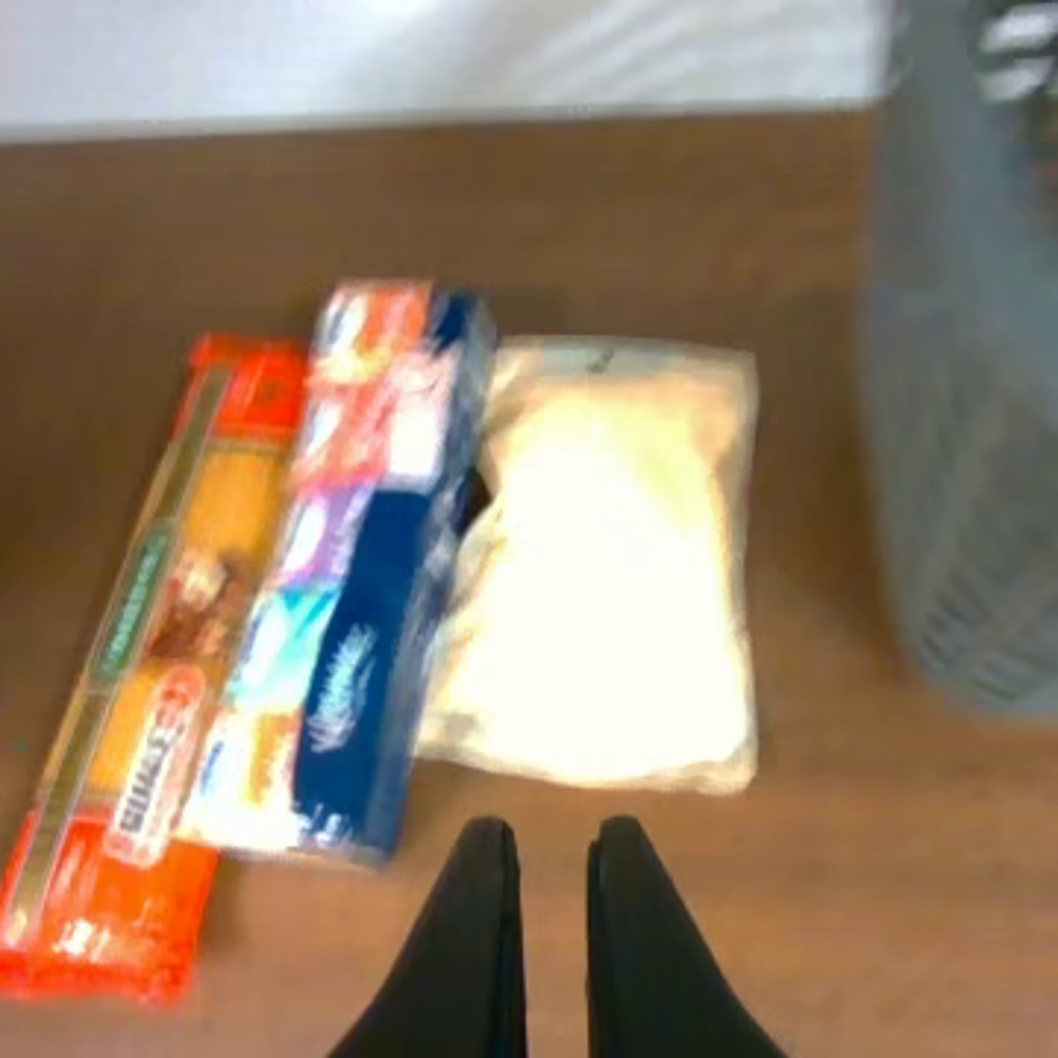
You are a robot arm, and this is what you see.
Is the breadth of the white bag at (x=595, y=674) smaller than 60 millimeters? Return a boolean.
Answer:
False
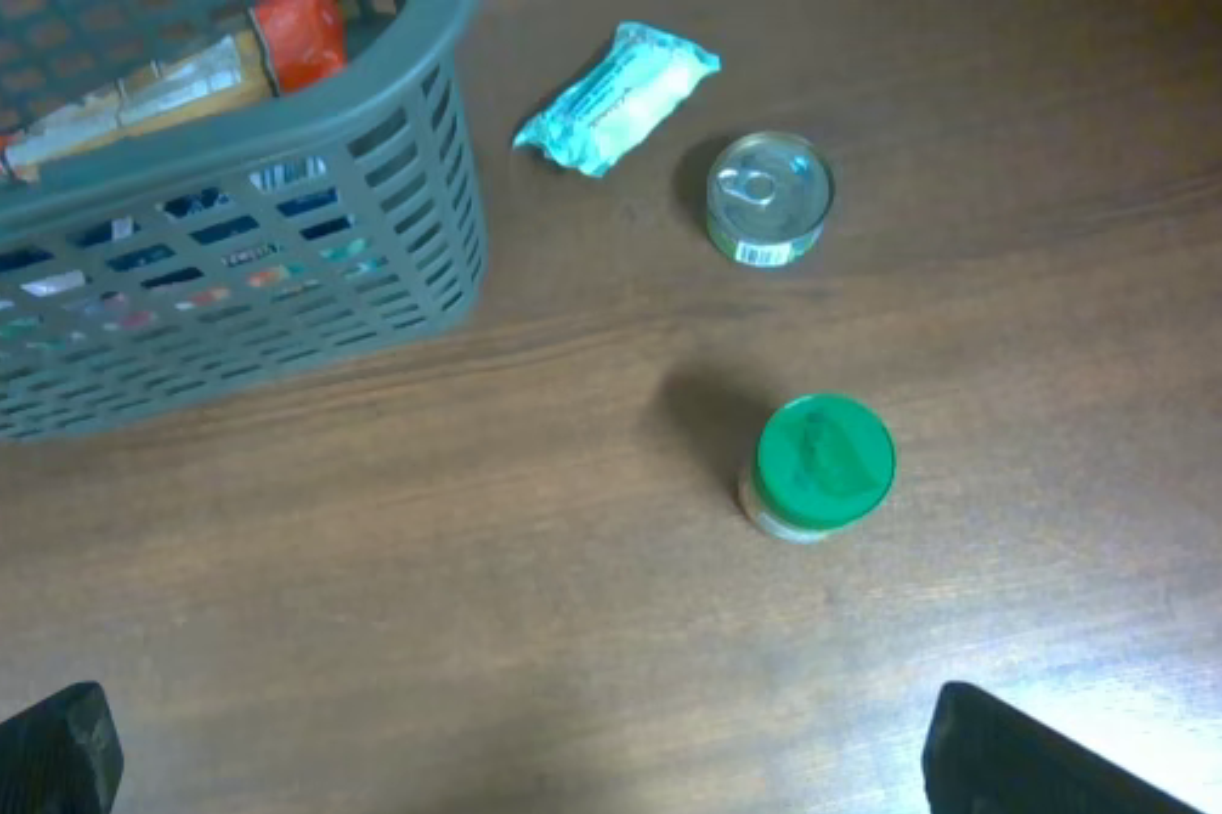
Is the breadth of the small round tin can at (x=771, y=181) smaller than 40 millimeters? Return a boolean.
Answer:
False
